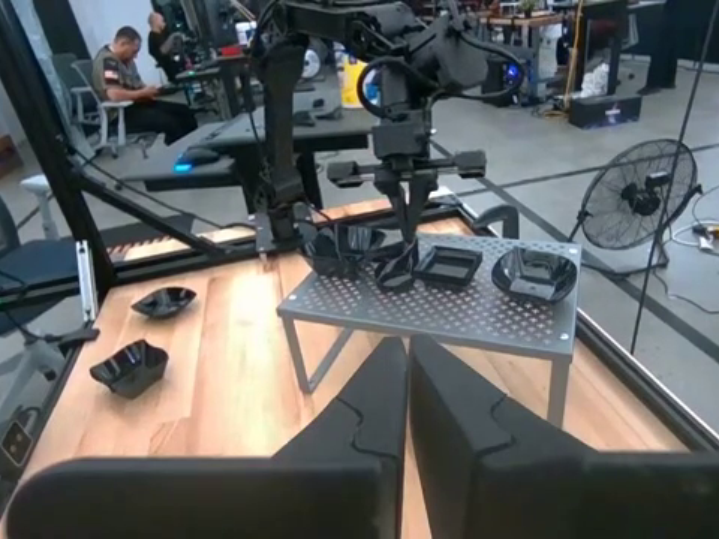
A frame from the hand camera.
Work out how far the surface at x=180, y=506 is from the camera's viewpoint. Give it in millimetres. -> approximately 35 millimetres
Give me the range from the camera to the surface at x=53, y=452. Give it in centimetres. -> approximately 59.1 centimetres
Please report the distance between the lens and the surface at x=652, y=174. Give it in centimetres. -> approximately 202.1 centimetres
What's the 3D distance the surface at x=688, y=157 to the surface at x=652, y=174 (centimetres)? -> approximately 15.6 centimetres
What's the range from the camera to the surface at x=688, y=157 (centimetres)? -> approximately 200.1 centimetres
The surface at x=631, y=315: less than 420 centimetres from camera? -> yes
